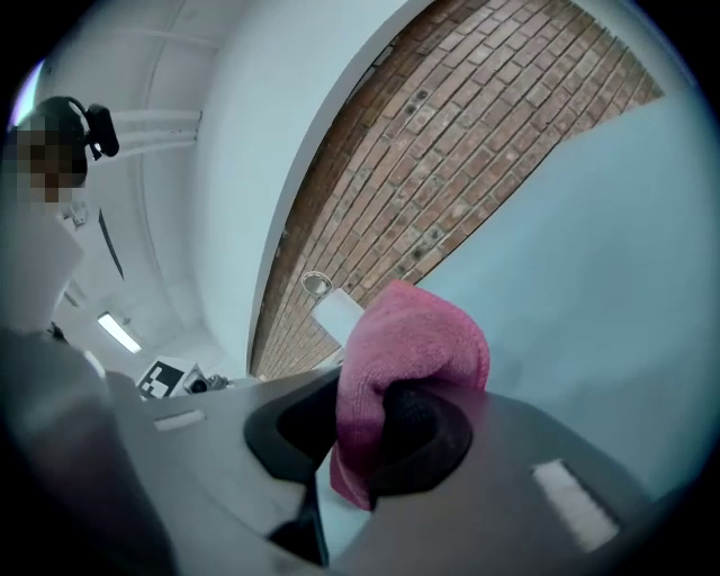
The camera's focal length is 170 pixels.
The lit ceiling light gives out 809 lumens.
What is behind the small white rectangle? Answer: A brick wall
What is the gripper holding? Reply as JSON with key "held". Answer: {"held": "pink cloth"}
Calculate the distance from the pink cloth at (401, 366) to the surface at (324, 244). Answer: 77.5 centimeters
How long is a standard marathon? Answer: About 42.2 km
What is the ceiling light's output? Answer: The ceiling light gives out 809 lumens.
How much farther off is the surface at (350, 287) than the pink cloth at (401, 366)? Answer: 73.9 centimeters
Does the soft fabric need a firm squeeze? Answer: No, a light pinch is enough
